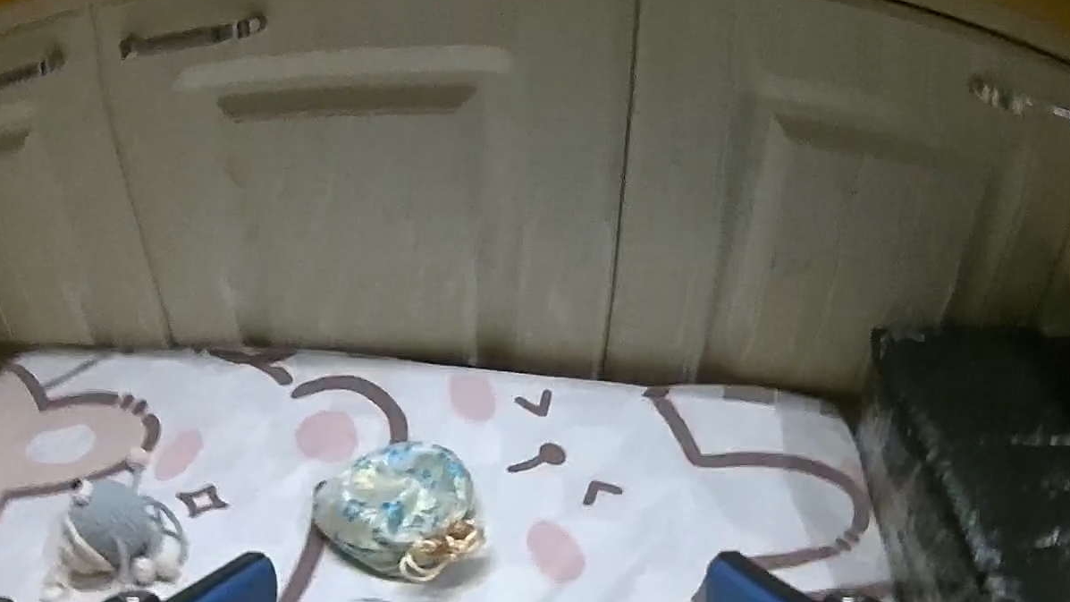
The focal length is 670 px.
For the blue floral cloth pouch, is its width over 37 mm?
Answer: Yes
